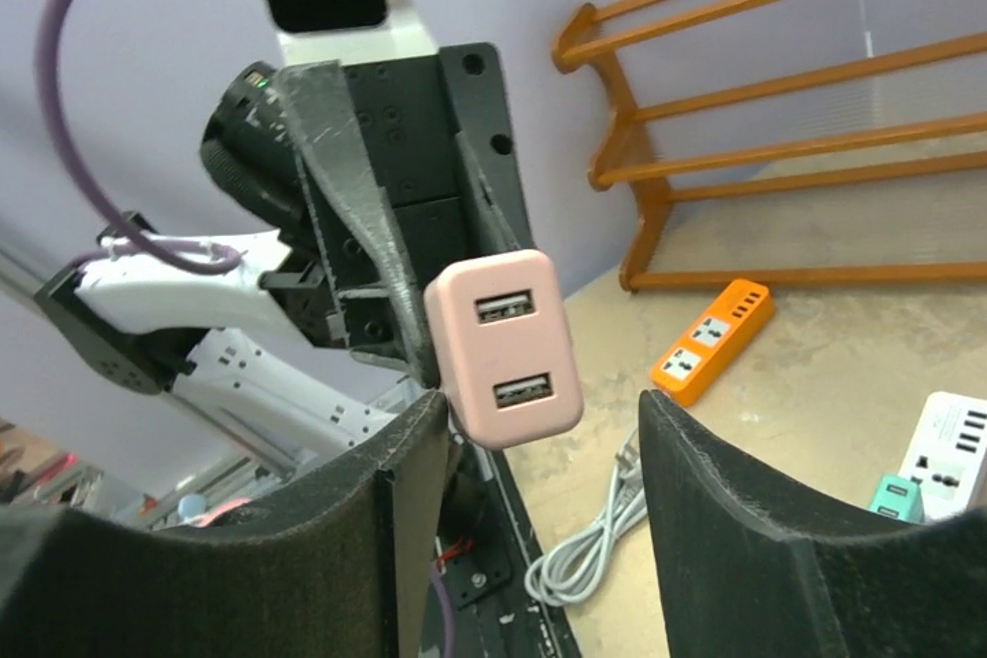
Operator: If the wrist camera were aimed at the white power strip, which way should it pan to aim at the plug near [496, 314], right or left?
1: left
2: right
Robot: 1: left
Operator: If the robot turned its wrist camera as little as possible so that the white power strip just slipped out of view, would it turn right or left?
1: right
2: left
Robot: 2: left
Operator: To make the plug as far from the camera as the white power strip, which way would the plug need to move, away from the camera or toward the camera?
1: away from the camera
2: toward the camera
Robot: 1: away from the camera
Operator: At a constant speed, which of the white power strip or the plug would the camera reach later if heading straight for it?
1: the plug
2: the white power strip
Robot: 2: the white power strip
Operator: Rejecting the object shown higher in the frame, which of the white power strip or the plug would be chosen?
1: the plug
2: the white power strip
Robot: 2: the white power strip
